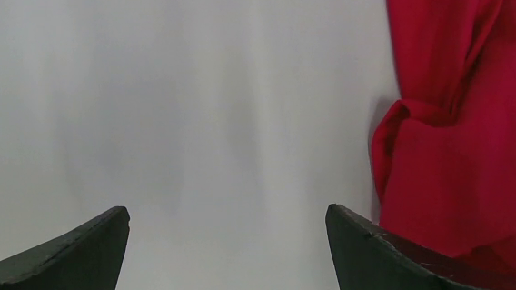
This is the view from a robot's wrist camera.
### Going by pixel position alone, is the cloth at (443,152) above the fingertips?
Yes.

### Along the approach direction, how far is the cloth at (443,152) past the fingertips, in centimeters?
That'd be 10.5 cm.

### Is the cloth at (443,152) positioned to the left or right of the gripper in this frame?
I'm going with right.

